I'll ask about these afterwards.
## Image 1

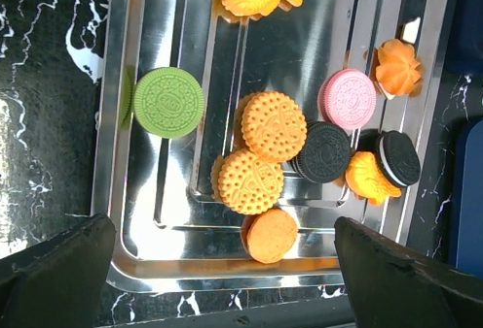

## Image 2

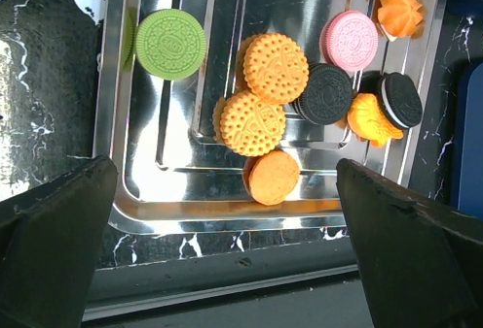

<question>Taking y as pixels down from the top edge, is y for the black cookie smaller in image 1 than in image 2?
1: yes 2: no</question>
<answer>2</answer>
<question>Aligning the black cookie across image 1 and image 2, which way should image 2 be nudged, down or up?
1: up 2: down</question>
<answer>2</answer>
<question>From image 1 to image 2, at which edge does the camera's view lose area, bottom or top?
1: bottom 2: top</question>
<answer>2</answer>
